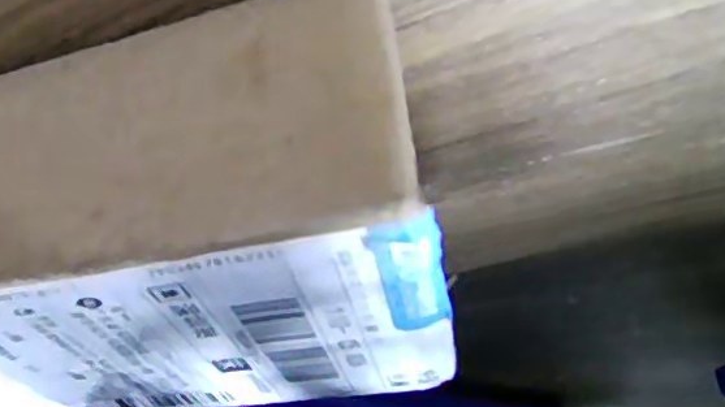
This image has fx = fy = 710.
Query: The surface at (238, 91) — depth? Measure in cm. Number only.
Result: 10.6
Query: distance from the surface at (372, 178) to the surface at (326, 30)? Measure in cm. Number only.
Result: 2.5
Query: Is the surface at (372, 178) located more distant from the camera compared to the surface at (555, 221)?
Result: no
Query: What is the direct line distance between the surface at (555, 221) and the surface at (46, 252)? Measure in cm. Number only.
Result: 12.9
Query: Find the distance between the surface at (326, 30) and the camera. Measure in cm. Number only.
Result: 10.8
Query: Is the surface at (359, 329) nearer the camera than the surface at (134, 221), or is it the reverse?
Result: surface at (134, 221)
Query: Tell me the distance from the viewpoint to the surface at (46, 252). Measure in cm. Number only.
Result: 9.9
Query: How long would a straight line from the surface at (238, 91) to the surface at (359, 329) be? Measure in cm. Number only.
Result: 4.4
